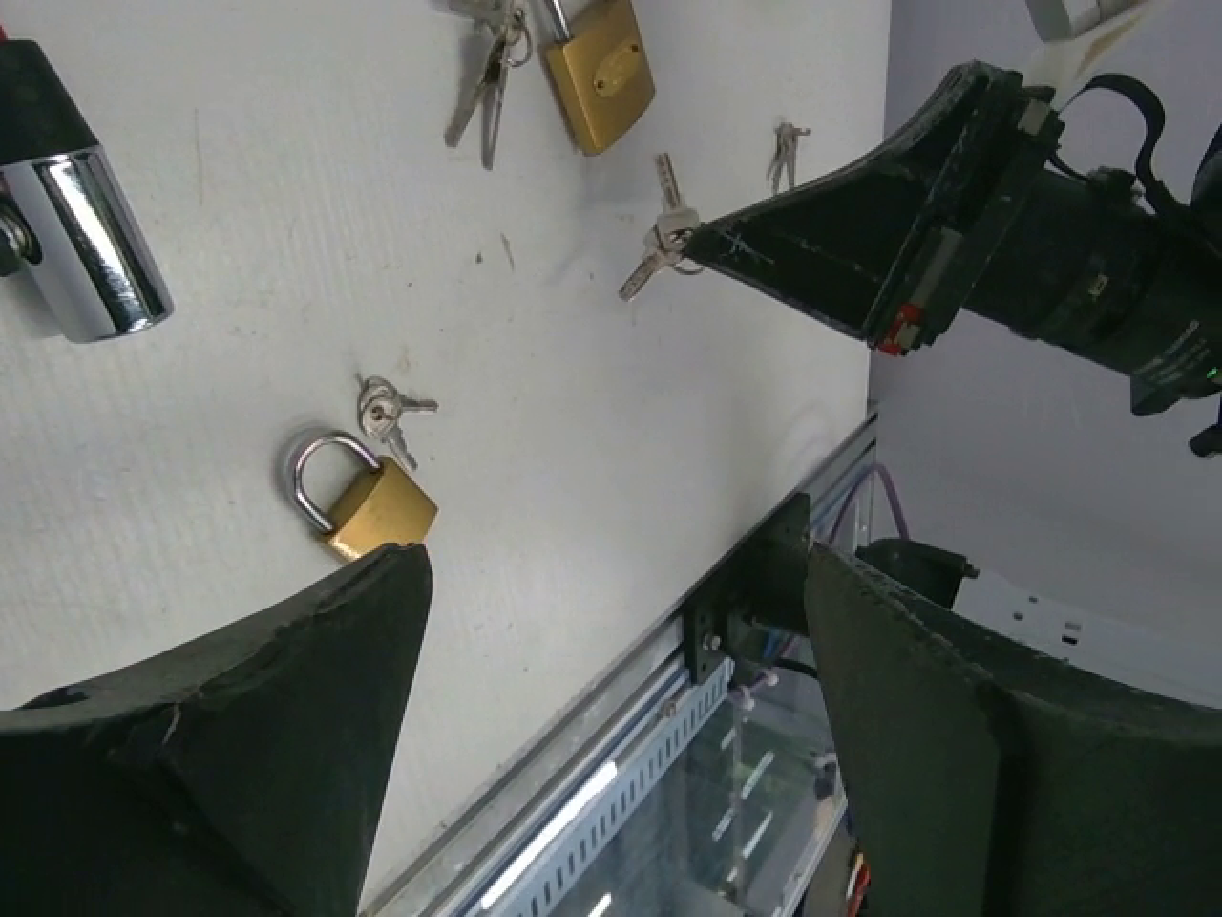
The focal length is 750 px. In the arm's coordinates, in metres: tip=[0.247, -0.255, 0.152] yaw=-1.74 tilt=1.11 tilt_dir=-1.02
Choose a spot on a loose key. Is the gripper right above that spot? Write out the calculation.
Loose key: at (783, 144)
Going straight down, the gripper lands at: (238, 466)
Error right in the image ≈ 0.376 m
Error up in the image ≈ 0.140 m
Image right, in the arm's axes = (cos(yaw), sin(yaw)) = (cos(-1.74), sin(-1.74)) = (-0.168, -0.986)
Image up, in the arm's axes = (-sin(yaw), cos(yaw)) = (0.986, -0.168)
Move = error right * image right + error up * image up = 0.376 * (-0.168, -0.986) + 0.140 * (0.986, -0.168) = (0.075, -0.394) m
Target = tip + move = (0.247, -0.255) + (0.075, -0.394) = (0.322, -0.649) m
Distance to move = sqrt(0.075^2 + (-0.394)^2) = 0.401 m
Lined up (within 0.02 m)? 0.401 >= 0.02, so no
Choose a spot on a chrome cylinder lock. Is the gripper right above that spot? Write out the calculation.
Chrome cylinder lock: at (86, 239)
Going straight down, the gripper lands at: (238, 466)
Error right in the image ≈ -0.040 m
Error up in the image ≈ 0.062 m
Image right, in the arm's axes = (cos(yaw), sin(yaw)) = (cos(-1.74), sin(-1.74)) = (-0.168, -0.986)
Image up, in the arm's axes = (-sin(yaw), cos(yaw)) = (0.986, -0.168)
Move = error right * image right + error up * image up = -0.040 * (-0.168, -0.986) + 0.062 * (0.986, -0.168) = (0.068, 0.029) m
Target = tip + move = (0.247, -0.255) + (0.068, 0.029) = (0.315, -0.226) m
Distance to move = sqrt(0.068^2 + 0.029^2) = 0.074 m
Lined up (within 0.02 m)? 0.074 >= 0.02, so no
